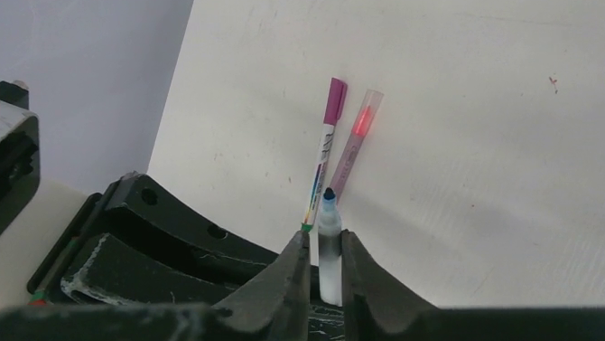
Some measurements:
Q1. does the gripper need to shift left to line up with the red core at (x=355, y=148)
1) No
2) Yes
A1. 1

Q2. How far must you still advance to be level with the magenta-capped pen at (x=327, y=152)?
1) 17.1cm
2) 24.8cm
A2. 1

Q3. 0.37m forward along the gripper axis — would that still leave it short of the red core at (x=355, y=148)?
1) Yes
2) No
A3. 2

